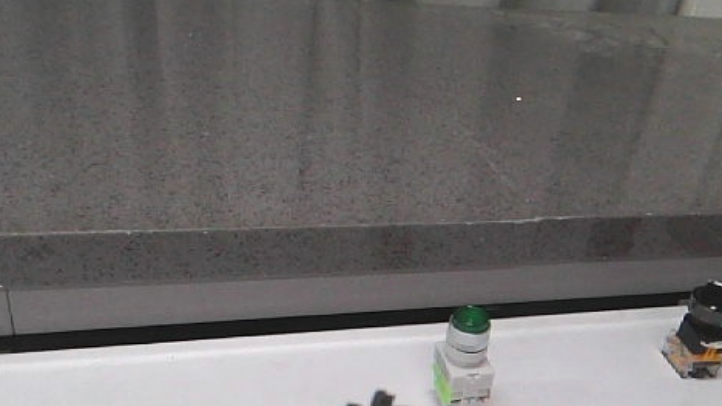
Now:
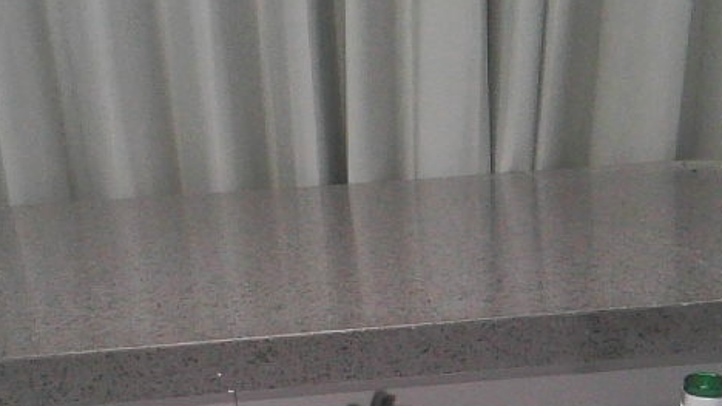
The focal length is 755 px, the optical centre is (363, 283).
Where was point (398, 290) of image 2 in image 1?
[195, 175]
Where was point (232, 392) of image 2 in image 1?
[0, 287]
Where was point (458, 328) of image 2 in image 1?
[252, 234]
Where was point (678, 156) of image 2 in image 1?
[502, 2]
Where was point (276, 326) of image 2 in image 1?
[53, 218]
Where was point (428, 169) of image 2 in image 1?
out of view
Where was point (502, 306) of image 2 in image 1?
[299, 209]
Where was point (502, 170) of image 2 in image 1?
out of view
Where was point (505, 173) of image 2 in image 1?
[329, 0]
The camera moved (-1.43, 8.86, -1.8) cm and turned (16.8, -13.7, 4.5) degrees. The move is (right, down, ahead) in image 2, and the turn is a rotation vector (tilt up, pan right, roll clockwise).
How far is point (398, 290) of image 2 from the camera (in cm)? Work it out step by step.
Same point in image 1: (195, 175)
Lens distortion: small
Corrected for the turn = (195, 175) rotated by (-16.8, 13.7, -4.5) degrees = (380, 405)
Parallax in y = 405 − 290 = 115 px
Pixels from centre = 405 − 283 = 122 px
Depth = (focal length × move down − pixels from centre × move ahead) ÷ parallax = (755 × 8.86 − 122 × (-1.8)) ÷ 115 = (6689.3 − (-219.6)) ÷ 115 = 6908.9 ÷ 115 = 60.1 cm
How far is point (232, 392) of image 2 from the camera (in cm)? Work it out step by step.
Same point in image 1: (0, 287)
Lens distortion: small
Corrected for the turn = (0, 287) rotated by (-16.8, 13.7, -4.5) degrees = (202, 528)
Parallax in y = 528 − 392 = 136 px
Pixels from centre = 528 − 283 = 245 px
Depth = (focal length × move down − pixels from centre × move ahead) ÷ parallax = (755 × 8.86 − 245 × (-1.8)) ÷ 136 = (6689.3 − (-441)) ÷ 136 = 7130.3 ÷ 136 = 52.4 cm
